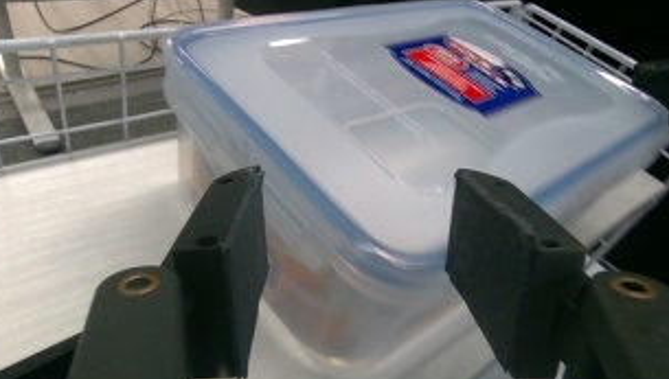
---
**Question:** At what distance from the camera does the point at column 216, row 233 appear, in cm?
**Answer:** 8.1 cm

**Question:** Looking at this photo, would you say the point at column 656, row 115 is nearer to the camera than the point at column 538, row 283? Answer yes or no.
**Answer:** no

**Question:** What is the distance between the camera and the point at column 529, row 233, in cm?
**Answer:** 7.4 cm

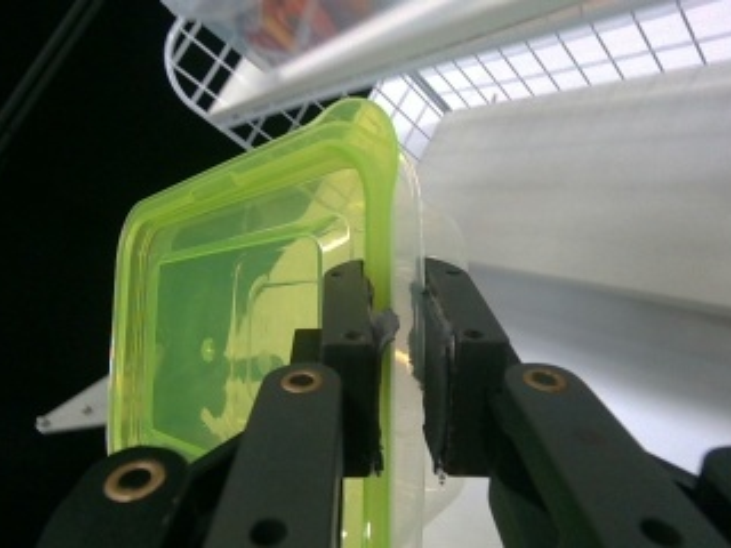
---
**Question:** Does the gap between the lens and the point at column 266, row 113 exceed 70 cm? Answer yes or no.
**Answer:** no

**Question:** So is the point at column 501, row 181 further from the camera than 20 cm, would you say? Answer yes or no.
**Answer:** yes

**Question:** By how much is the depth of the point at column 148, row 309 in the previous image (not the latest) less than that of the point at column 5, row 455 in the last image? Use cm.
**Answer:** 96.6 cm

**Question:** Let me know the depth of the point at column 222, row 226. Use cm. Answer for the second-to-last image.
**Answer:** 8.2 cm

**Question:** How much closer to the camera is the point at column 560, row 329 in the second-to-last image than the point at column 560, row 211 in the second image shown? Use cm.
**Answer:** 25.5 cm

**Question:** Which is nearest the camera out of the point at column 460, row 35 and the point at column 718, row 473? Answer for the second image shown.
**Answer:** the point at column 718, row 473

